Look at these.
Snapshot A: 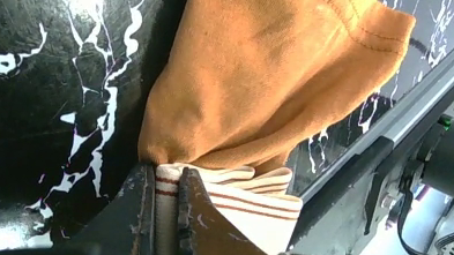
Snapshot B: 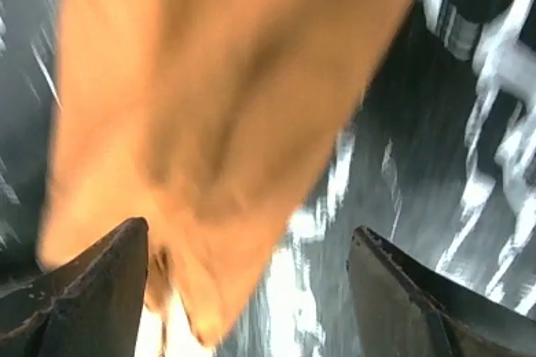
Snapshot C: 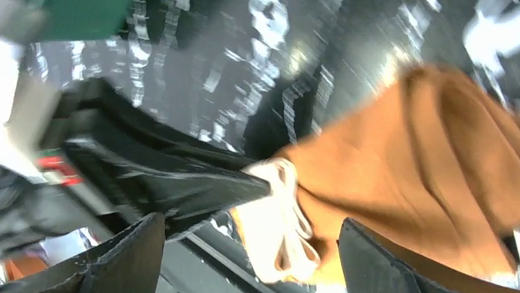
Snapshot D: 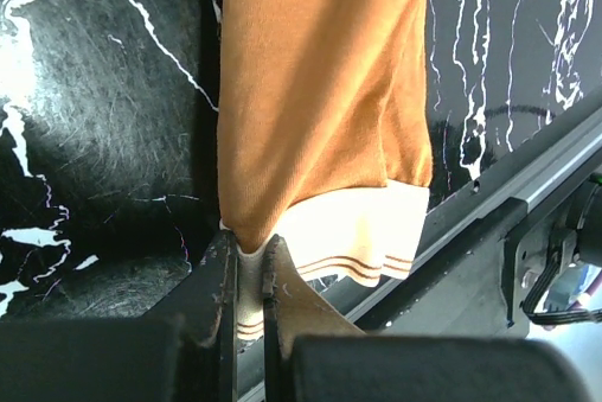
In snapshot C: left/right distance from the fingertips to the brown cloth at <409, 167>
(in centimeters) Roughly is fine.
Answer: Right by 8 centimeters
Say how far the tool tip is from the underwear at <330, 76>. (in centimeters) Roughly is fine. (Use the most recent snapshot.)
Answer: About 6 centimeters
